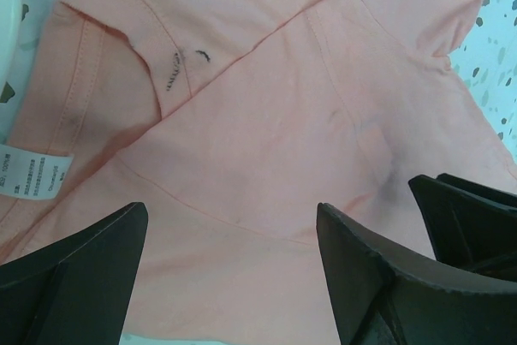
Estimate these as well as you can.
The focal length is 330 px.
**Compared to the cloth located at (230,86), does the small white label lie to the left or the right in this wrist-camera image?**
left

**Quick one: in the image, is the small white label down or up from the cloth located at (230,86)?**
down

